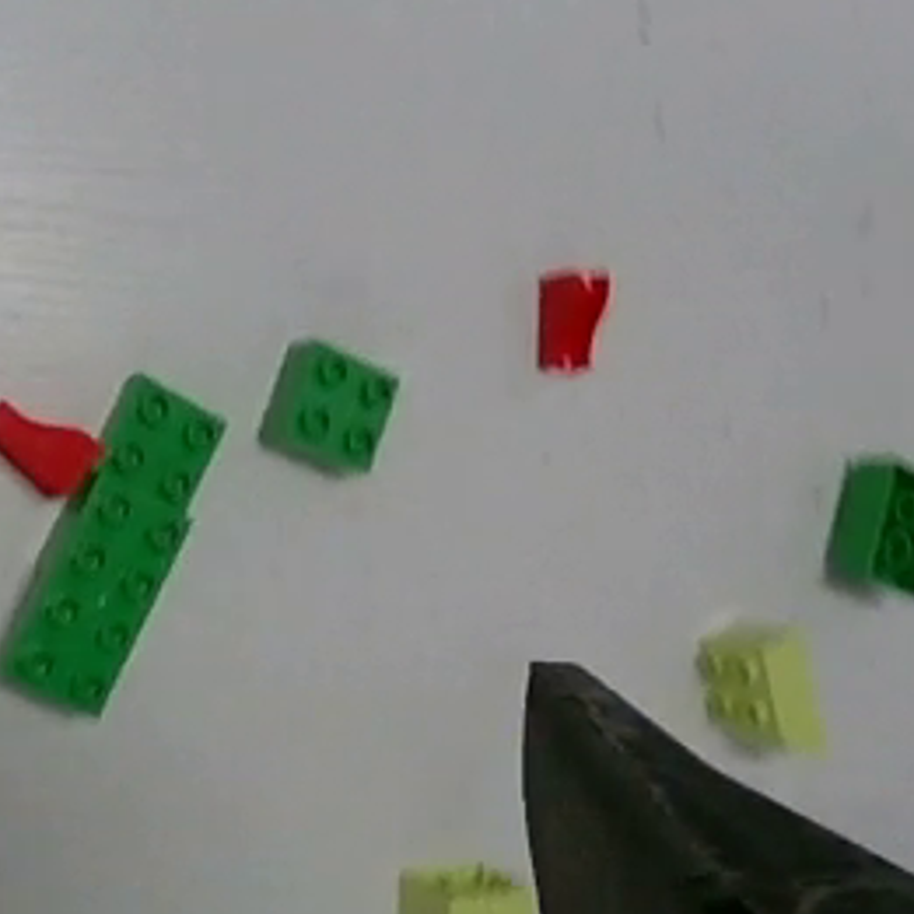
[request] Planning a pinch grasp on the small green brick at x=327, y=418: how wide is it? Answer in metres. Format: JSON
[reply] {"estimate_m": 0.036}
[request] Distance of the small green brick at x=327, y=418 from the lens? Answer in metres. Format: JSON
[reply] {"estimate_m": 0.414}
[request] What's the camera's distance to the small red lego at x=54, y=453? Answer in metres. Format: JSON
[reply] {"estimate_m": 0.385}
